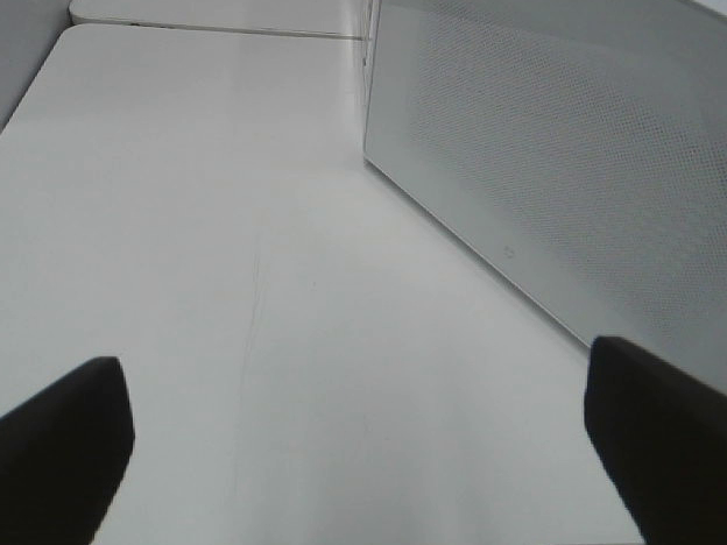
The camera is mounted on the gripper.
Point to the table, then give the depth in millimeters.
=> (202, 226), 488 mm
